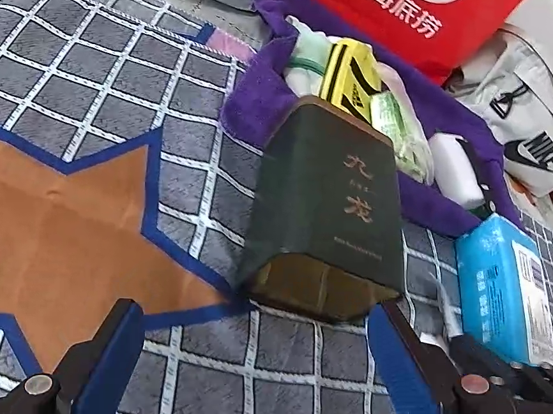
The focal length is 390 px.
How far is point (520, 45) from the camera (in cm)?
40.3
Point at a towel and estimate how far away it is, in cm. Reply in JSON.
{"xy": [255, 99], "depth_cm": 25.5}
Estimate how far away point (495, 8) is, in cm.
35.3
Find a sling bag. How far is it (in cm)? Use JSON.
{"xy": [537, 131], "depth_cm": 45.6}
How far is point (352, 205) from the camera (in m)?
0.21
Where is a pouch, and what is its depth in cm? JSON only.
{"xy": [348, 74], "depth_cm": 32.2}
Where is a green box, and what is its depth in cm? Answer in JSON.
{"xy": [326, 208], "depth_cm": 19.6}
